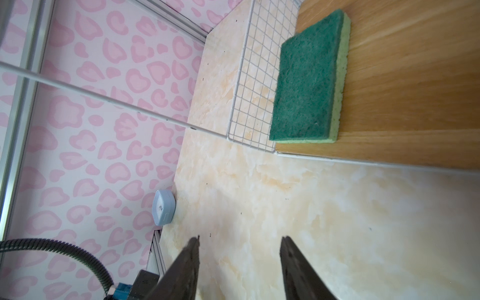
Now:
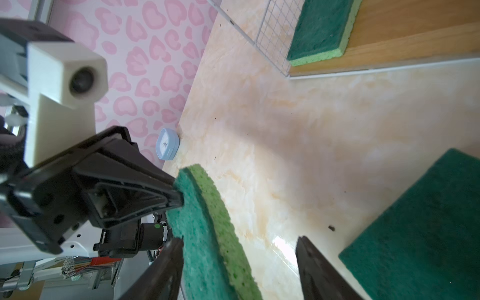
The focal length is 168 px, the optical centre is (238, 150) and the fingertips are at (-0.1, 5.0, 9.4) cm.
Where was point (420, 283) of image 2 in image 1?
out of view
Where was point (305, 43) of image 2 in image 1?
[287, 125]
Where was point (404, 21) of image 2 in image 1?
[410, 110]
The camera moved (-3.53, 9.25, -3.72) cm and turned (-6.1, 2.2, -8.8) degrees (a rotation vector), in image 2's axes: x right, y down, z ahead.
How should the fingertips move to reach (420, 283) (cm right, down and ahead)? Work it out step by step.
In image 1: out of view, so can't triangulate
Depth ≈ 11.2 cm
Right of the camera ≈ 12.2 cm
Down from the camera ≈ 8.3 cm
From the fingertips = (right, down, depth) - fingertips = (12.2, 8.3, 11.2) - (-0.1, 5.0, 9.4) = (12.3, 3.3, 1.8) cm
Is that point where the fingertips would close? no
